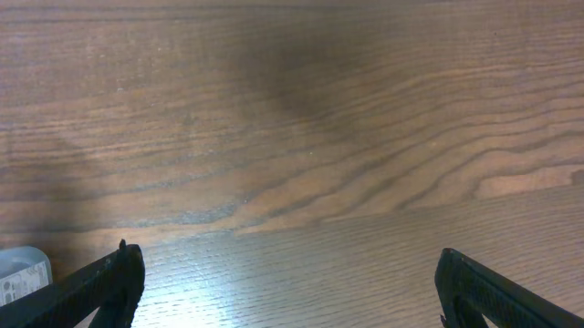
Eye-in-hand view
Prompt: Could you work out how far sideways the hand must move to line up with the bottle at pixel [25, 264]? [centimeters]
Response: left 20.4 centimetres

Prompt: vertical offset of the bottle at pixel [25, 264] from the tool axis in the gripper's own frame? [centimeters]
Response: down 9.4 centimetres

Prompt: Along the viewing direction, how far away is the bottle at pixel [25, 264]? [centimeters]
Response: 22.6 centimetres

